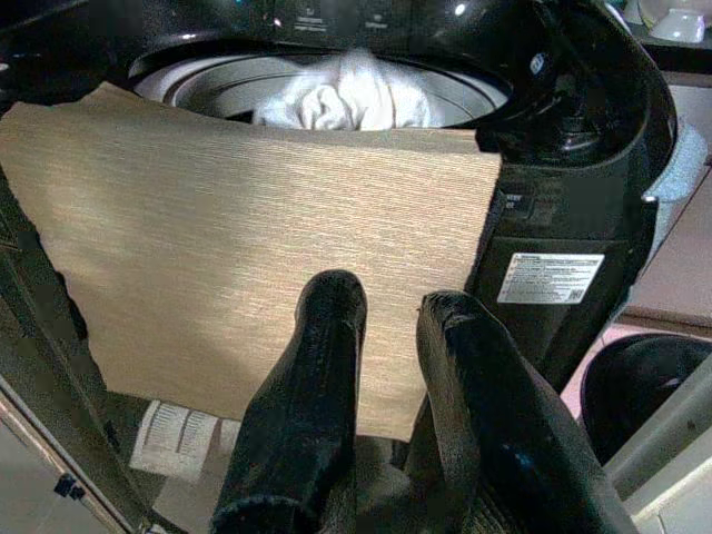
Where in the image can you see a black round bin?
(645, 389)

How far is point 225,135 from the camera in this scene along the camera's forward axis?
27.9 cm

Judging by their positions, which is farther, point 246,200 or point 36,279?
point 36,279

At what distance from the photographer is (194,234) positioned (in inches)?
12.28

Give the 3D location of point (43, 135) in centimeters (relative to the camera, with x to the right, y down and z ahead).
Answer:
(-20.8, -8.5, 29.7)

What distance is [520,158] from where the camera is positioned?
0.280 metres

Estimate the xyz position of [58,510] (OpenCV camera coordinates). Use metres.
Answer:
(-0.421, 0.352, 0.631)

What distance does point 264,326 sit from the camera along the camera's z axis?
35.3 cm

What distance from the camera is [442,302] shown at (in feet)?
0.302

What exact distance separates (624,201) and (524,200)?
0.066 m

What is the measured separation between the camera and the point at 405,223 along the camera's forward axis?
0.289 m

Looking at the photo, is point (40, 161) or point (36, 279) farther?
point (36, 279)

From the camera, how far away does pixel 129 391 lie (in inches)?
17.61

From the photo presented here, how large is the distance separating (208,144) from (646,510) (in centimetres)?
43.0

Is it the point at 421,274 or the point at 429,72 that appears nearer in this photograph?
the point at 421,274

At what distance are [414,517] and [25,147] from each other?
0.686 m

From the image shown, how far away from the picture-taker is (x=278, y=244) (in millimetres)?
306

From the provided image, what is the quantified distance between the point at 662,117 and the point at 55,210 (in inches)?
16.54
